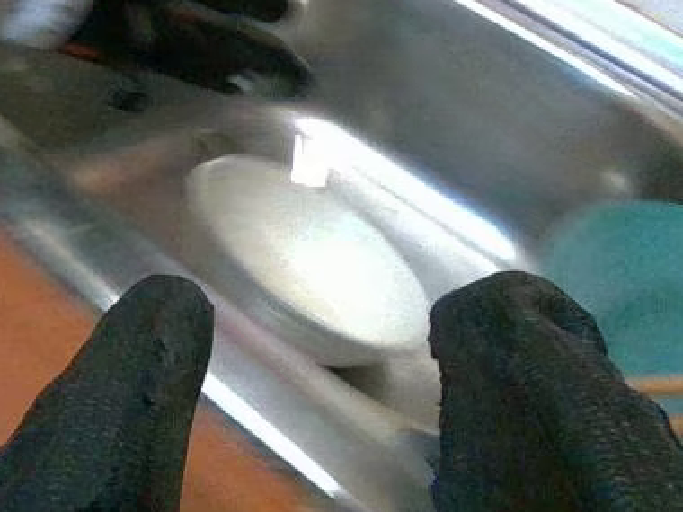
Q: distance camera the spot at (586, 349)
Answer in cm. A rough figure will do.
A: I'd say 8 centimetres.
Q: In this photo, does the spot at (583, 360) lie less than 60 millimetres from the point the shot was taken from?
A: no
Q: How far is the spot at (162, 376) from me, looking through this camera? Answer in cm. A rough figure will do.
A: Maybe 7 centimetres.
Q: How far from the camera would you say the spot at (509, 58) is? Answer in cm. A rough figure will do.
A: I'd say 51 centimetres.
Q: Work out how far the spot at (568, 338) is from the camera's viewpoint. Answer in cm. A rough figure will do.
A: Roughly 8 centimetres.
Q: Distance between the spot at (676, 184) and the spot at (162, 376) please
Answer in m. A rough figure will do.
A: Roughly 0.44 metres in a straight line.
